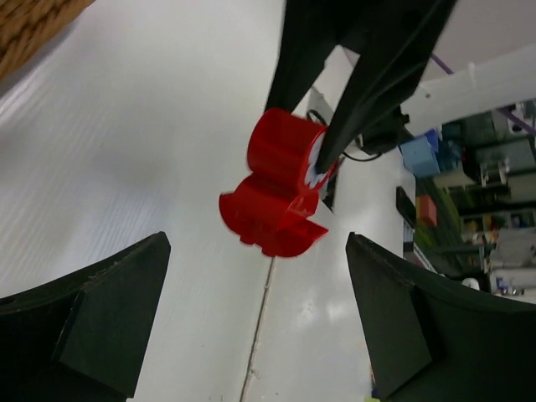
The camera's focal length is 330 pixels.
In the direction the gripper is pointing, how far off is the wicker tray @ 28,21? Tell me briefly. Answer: The along-axis distance from the fingertips to the wicker tray @ 28,21 works out to 13.3 cm.
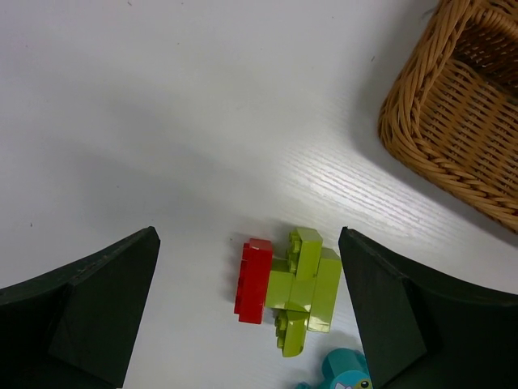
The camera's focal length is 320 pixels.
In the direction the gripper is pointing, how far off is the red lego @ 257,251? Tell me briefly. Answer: The along-axis distance from the fingertips to the red lego @ 257,251 works out to 4.6 cm.
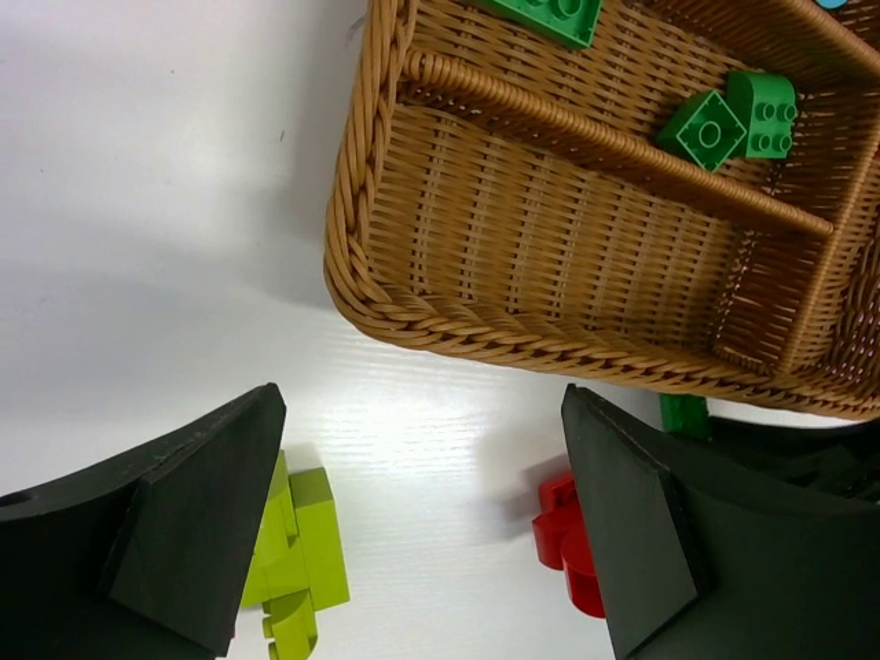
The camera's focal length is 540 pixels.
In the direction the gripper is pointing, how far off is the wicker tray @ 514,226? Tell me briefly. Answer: The along-axis distance from the fingertips to the wicker tray @ 514,226 works out to 14.0 cm.
